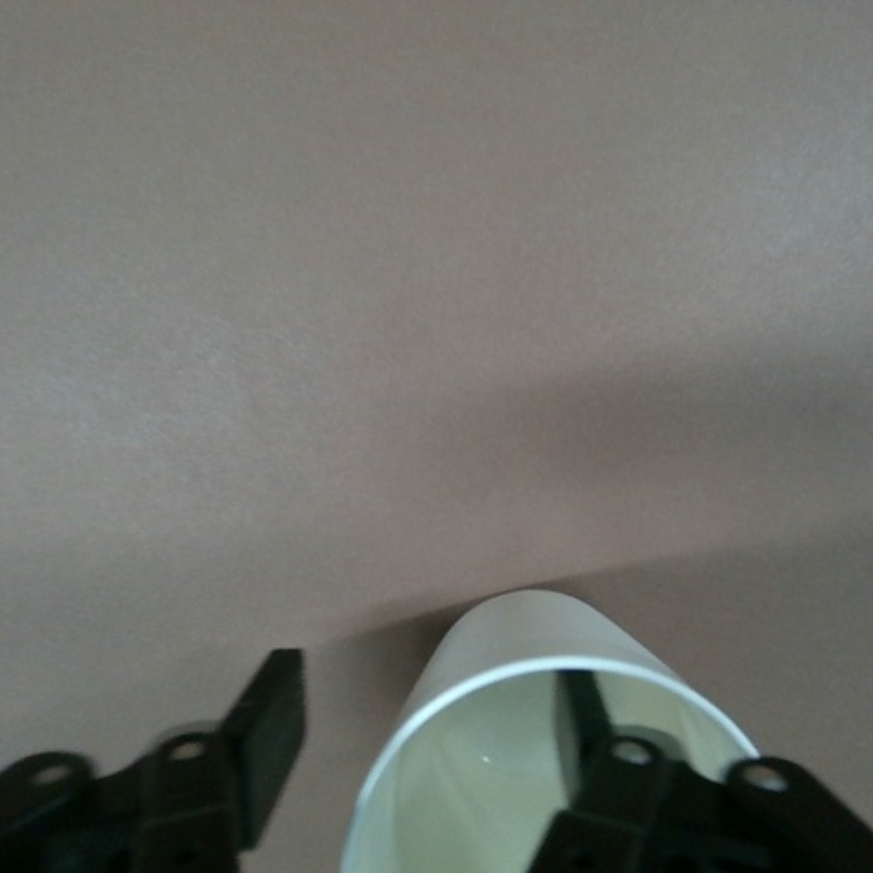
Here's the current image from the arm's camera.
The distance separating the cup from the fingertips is 4 centimeters.
